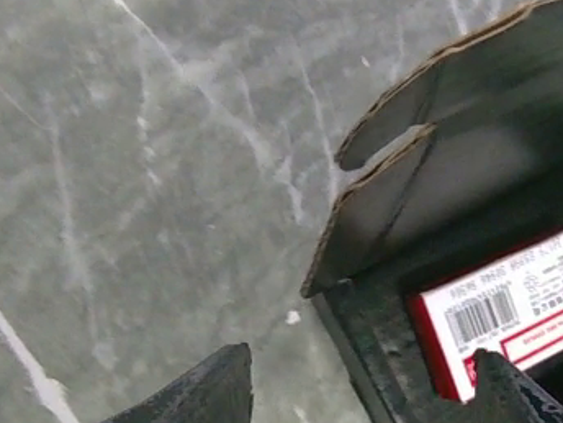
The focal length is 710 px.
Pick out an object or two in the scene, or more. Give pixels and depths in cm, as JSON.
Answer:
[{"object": "red-and-white labelled packet", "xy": [514, 320], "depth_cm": 23.1}]

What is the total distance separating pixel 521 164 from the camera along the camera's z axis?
8.58 inches

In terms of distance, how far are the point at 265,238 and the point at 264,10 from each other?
0.256ft

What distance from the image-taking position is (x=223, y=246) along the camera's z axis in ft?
0.725

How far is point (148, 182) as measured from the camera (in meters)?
0.216

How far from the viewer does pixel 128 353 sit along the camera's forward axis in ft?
0.662

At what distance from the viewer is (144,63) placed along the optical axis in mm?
225

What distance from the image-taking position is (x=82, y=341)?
0.649 feet

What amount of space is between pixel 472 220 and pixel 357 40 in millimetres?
77

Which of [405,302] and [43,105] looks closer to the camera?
[43,105]

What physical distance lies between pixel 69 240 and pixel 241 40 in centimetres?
8.6

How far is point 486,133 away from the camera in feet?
0.557

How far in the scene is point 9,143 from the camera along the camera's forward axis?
0.203 m

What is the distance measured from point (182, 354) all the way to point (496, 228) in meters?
0.121

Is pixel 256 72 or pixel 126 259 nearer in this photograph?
pixel 126 259

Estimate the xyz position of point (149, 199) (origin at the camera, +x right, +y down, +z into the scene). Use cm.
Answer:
(-3.7, -0.3, 21.5)

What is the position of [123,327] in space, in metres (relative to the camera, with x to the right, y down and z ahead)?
(-0.043, 0.032, 0.203)

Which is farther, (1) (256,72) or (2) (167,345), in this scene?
(1) (256,72)
